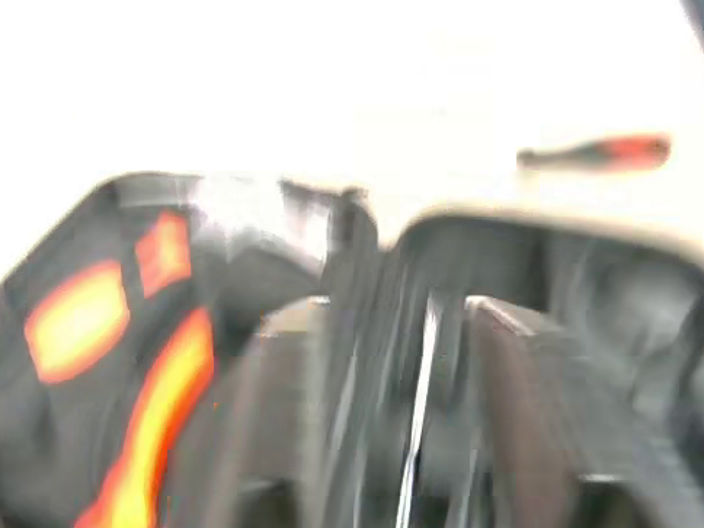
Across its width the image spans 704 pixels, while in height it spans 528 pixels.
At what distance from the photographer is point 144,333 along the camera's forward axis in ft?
0.667

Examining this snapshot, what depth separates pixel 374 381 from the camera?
7.68 inches

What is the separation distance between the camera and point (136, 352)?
0.648ft

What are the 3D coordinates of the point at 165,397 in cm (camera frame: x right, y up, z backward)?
(-6.1, -4.4, -18.6)

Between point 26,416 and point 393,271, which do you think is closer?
point 26,416

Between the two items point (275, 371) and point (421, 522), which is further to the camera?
point (421, 522)

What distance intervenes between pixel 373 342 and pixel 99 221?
12.7 cm

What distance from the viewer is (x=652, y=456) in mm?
61

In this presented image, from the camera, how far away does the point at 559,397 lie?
6.6cm

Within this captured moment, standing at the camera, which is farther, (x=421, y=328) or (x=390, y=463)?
(x=421, y=328)

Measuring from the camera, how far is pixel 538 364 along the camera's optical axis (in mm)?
71

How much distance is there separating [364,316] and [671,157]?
22.5cm

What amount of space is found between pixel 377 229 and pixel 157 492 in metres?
0.134

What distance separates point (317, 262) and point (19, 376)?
11.4 cm

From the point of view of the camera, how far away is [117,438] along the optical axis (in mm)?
175

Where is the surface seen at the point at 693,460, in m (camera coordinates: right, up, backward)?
(0.116, -0.067, -0.190)

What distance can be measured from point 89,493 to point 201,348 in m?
0.058

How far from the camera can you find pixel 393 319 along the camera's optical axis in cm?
21.6

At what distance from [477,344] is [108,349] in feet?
0.500

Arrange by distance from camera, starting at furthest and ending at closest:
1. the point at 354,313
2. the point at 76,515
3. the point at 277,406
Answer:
1. the point at 354,313
2. the point at 76,515
3. the point at 277,406

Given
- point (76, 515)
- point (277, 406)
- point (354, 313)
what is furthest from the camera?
point (354, 313)

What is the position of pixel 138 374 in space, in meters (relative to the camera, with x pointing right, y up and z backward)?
(-0.072, -0.037, -0.192)

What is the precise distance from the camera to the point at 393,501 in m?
0.170
